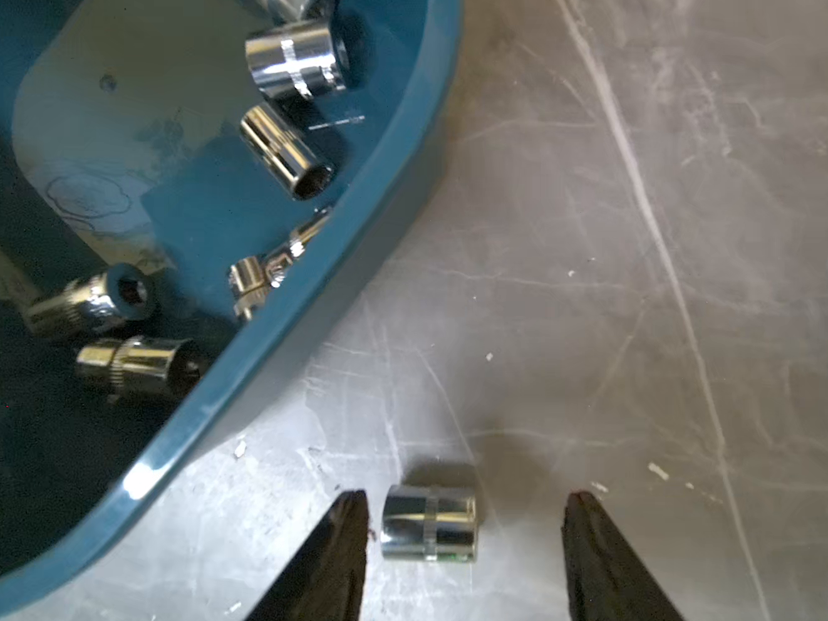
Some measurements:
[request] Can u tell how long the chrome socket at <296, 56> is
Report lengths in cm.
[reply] Around 2.9cm, longest side.
